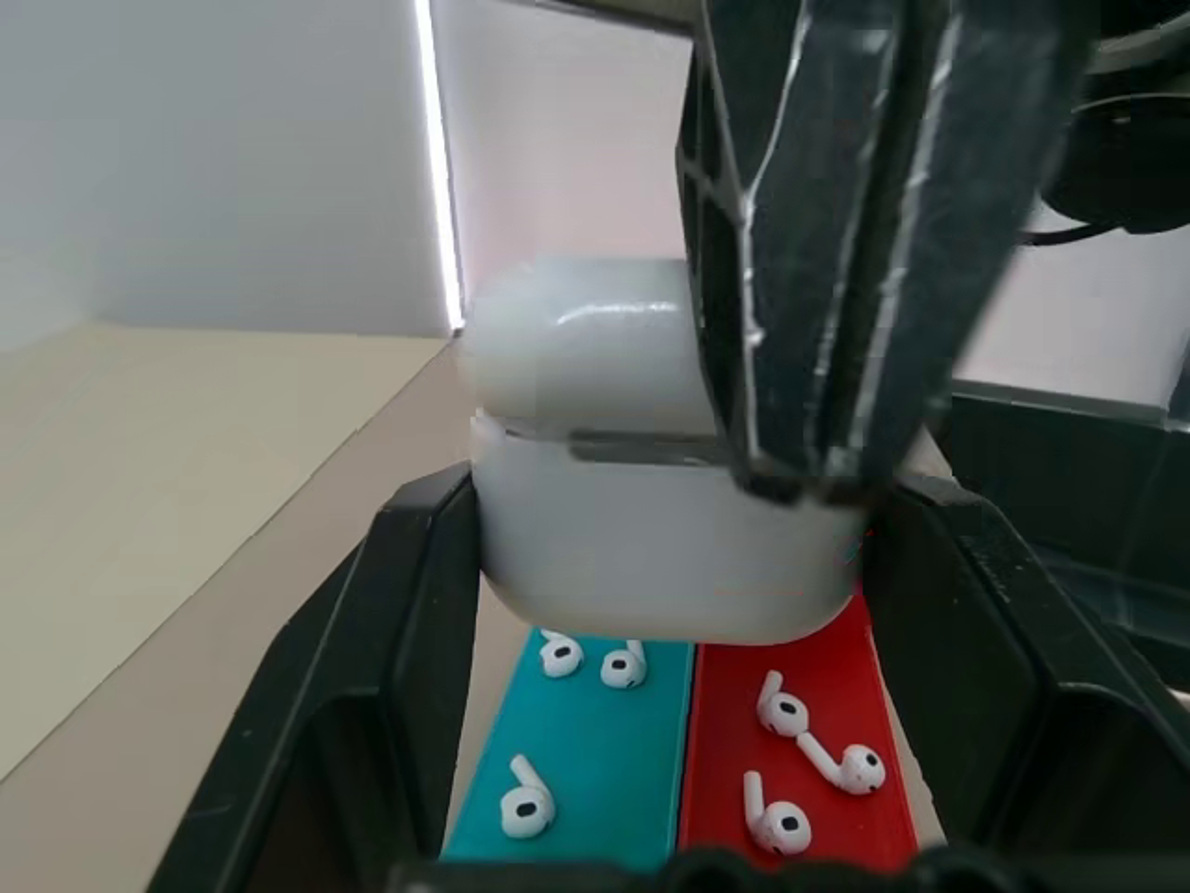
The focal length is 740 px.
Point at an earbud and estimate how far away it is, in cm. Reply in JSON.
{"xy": [778, 826], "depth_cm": 21.9}
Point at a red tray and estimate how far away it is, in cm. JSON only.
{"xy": [733, 674], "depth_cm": 28.0}
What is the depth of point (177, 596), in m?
0.38
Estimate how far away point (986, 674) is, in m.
0.07
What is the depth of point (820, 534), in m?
0.09
